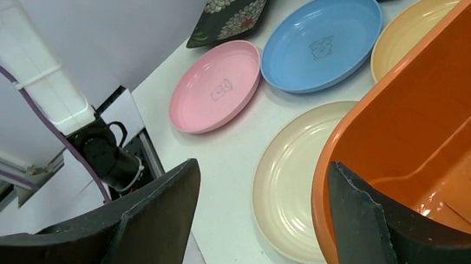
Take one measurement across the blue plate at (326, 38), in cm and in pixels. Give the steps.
True span ≈ 19.5 cm
Edges: (266, 80), (378, 5)
Span in pixels = √((378 - 266)² + (80 - 5)²) = 135 px
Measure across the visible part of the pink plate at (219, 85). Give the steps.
True span ≈ 19.6 cm
Edges: (176, 127), (256, 48)
Span in pixels = √((256 - 176)² + (127 - 48)²) = 112 px
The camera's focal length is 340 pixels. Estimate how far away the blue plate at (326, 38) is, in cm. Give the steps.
Depth = focal length × true span / span in pixels = 340 × 19.5 / 135 = 49.1 cm
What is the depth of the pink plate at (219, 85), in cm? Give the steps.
Depth = focal length × true span / span in pixels = 340 × 19.6 / 112 = 59.5 cm
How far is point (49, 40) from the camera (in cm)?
70.0
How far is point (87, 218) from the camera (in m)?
0.082
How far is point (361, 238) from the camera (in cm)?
9.5
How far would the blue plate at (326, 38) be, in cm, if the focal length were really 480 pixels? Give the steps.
Depth = focal length × true span / span in pixels = 480 × 19.5 / 135 = 69.3 cm
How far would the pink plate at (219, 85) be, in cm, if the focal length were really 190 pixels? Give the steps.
Depth = focal length × true span / span in pixels = 190 × 19.6 / 112 = 33.3 cm
